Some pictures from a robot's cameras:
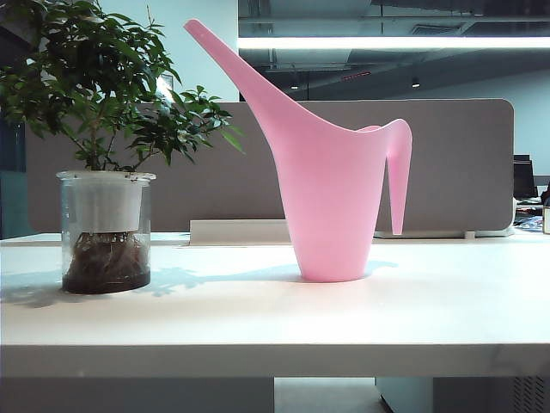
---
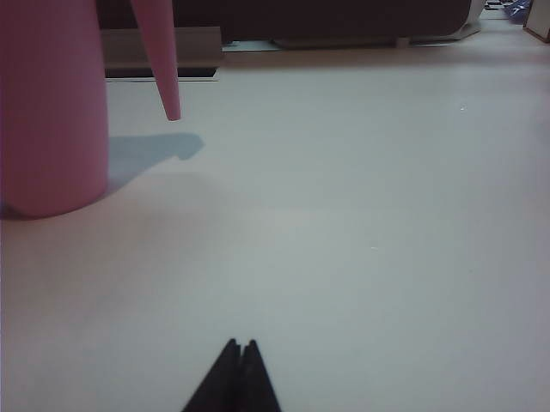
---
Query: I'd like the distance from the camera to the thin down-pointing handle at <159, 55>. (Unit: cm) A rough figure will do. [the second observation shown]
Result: 31cm
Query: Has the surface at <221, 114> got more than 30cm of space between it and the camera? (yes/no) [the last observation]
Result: yes
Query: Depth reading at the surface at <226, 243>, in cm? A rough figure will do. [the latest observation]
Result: 31cm
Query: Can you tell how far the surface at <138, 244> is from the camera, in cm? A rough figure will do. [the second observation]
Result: 31cm
